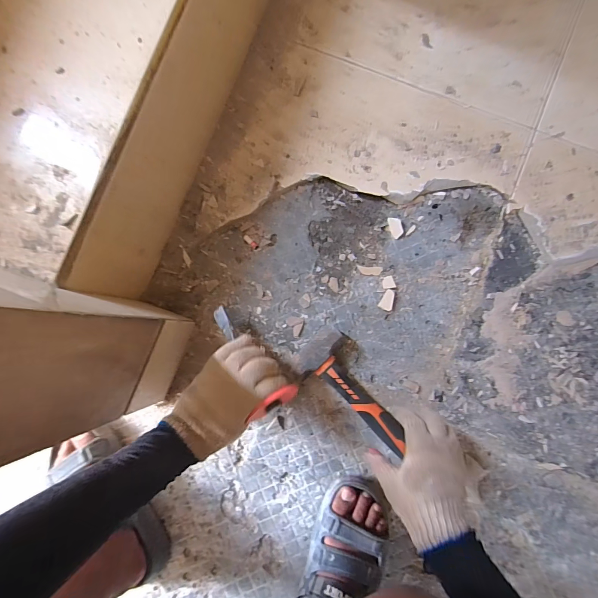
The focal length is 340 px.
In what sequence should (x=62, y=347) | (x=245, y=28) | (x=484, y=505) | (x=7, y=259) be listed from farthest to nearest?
(x=245, y=28)
(x=484, y=505)
(x=7, y=259)
(x=62, y=347)

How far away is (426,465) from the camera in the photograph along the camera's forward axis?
0.387 metres

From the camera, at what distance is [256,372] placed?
0.425 m

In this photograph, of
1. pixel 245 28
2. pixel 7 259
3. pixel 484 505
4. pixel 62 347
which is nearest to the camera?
pixel 62 347

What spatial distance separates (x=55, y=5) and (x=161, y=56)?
134 millimetres

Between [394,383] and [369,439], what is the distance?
98 mm

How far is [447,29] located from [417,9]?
0.198 feet

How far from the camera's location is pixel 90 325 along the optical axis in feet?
1.052

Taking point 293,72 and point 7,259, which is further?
point 293,72

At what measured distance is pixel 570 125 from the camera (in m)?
0.529

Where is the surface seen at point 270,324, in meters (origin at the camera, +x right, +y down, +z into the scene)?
(-0.042, 0.045, 0.556)

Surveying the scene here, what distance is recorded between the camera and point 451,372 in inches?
20.51

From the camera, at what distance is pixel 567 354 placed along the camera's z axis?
19.95 inches

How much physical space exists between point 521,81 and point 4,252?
77.6cm

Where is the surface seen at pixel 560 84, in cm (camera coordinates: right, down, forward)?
(43.6, -35.2, 54.0)

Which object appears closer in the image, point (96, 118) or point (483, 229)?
point (96, 118)

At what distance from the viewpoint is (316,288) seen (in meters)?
0.556

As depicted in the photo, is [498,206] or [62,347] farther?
[498,206]

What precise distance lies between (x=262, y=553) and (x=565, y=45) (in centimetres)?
98.1

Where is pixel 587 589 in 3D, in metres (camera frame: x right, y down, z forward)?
(0.453, 0.456, 0.472)

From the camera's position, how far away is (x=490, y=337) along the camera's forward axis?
0.519 meters

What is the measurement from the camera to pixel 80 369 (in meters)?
0.329

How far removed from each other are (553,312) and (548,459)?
23.4cm
